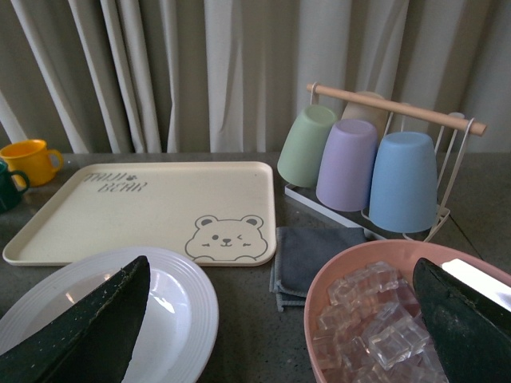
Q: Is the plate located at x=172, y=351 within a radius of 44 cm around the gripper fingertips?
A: yes
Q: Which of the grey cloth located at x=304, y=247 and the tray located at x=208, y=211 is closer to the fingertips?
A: the grey cloth
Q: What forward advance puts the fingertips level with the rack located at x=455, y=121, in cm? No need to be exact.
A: about 28 cm
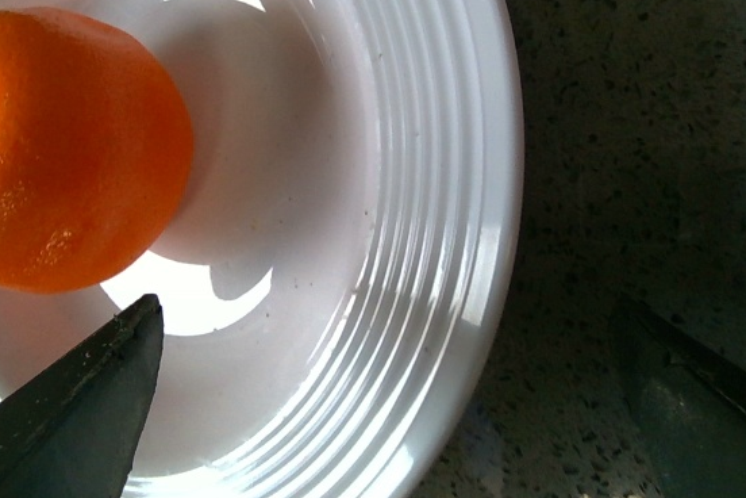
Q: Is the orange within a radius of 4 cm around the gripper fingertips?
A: no
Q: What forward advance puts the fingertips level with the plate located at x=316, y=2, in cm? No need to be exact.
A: about 6 cm
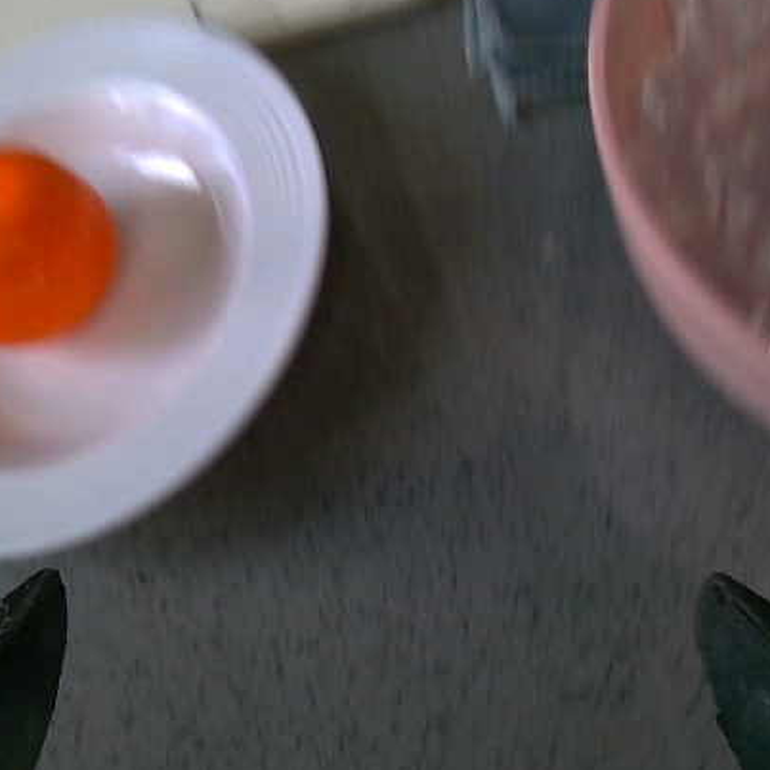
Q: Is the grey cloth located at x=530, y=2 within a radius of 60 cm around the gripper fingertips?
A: yes
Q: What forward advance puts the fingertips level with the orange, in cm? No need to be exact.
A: about 17 cm
